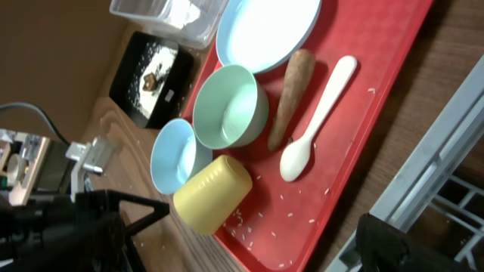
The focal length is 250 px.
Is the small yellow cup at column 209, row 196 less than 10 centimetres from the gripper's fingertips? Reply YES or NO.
NO

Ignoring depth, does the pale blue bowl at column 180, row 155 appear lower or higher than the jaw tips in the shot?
higher

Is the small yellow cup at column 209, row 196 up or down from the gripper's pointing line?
down

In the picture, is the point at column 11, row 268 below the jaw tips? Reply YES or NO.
YES

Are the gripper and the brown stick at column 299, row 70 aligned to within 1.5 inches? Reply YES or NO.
NO

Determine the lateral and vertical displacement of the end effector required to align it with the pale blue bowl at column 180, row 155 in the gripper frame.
left: 4.3 inches and down: 5.7 inches

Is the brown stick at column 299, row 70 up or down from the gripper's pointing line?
up

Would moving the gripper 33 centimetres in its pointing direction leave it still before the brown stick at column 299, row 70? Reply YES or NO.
NO

